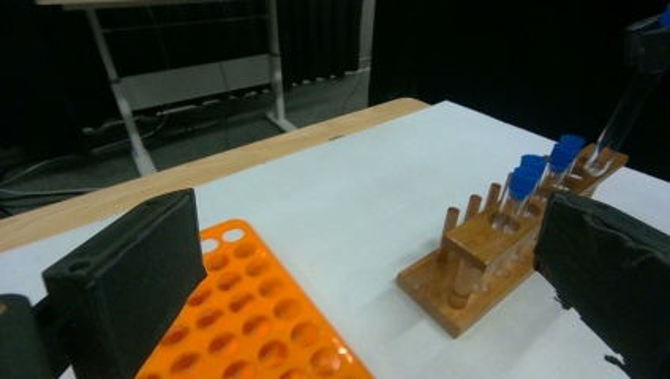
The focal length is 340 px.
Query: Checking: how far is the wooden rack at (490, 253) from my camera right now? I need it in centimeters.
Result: 22.6 cm.
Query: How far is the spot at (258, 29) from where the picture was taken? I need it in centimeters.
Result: 202.3 cm.
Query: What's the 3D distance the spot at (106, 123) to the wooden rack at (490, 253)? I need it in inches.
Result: 87.9 in.
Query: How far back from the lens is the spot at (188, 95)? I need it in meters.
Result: 1.666 m.
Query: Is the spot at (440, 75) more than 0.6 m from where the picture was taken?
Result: Yes.
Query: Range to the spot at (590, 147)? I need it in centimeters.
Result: 34.6 cm.
